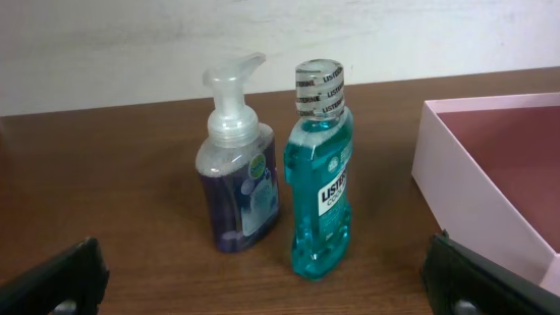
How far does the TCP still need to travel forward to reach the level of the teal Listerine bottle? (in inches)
4.6 in
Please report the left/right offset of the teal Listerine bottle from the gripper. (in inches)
1.3 in right
